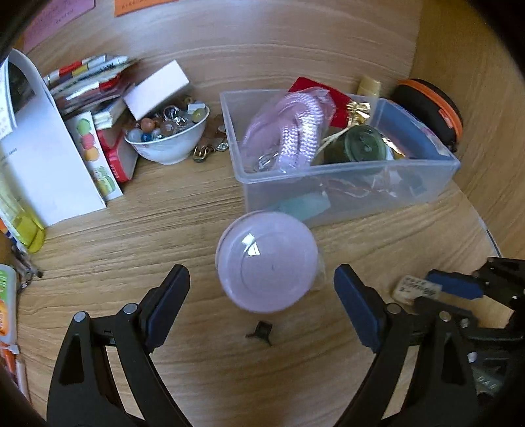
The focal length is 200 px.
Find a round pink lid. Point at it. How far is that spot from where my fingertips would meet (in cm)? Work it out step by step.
Where the fingertips would meet: at (262, 266), depth ≈ 13.1 cm
Round pink lid: at (266, 252), depth ≈ 10.4 cm
Forward = object depth − fingertip depth = 10.4 − 13.1 = -2.7 cm
Right of the fingertips ≈ 0.2 cm
Down from the fingertips ≈ -1.4 cm
Total distance = √(forward² + right² + down²) = √((-2.7)² + 0.2² + (-1.4)²) = 3.0 cm
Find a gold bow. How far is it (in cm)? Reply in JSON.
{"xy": [358, 110], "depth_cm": 16.4}
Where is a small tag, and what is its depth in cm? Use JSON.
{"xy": [409, 288], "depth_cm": 12.2}
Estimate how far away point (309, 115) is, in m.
0.114
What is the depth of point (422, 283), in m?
0.118
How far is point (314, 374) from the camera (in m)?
0.101
